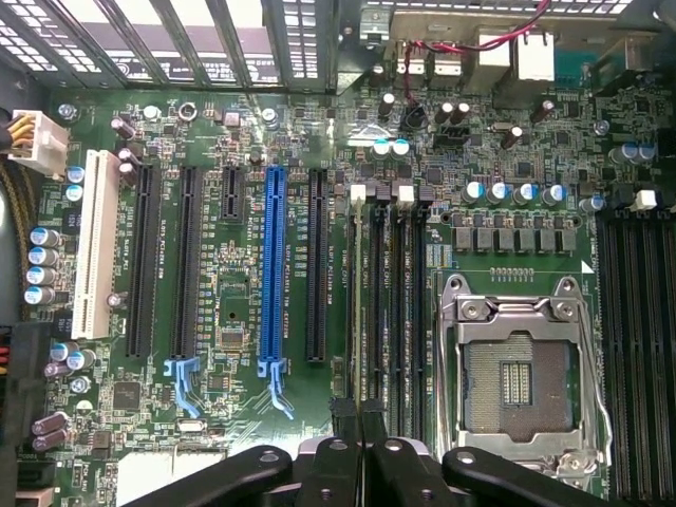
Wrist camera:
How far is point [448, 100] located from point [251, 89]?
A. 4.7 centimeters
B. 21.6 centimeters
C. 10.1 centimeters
C
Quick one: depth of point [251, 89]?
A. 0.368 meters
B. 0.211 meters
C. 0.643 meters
B
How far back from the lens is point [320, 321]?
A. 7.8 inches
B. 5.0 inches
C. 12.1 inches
A
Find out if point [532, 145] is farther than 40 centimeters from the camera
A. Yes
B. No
B
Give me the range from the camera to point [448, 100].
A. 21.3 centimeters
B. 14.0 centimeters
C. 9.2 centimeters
A
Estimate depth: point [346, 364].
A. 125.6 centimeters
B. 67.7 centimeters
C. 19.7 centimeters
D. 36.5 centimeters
C
